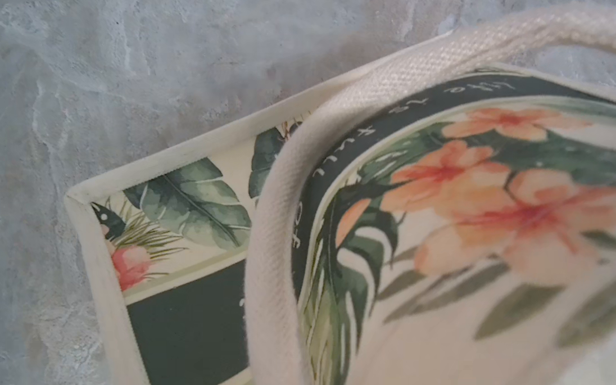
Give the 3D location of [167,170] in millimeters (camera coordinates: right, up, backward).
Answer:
(-116, 14, -333)

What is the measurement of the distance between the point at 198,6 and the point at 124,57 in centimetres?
8.7

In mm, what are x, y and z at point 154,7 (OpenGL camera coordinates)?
(-147, 164, -413)

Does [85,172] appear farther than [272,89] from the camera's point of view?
No

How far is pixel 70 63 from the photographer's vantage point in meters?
0.381

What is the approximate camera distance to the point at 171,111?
0.368 metres

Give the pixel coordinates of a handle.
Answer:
(274, 318)

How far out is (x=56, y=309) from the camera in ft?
0.954

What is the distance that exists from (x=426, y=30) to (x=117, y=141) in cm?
32.6

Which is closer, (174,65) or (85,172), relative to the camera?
(85,172)

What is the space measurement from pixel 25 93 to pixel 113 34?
0.092m

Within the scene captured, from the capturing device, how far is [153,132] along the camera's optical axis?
35.8cm

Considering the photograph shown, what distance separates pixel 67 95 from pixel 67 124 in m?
0.028

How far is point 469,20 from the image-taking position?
1.441 ft

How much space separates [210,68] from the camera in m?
0.389

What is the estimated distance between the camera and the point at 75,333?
0.284 metres

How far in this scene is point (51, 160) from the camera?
0.341 metres
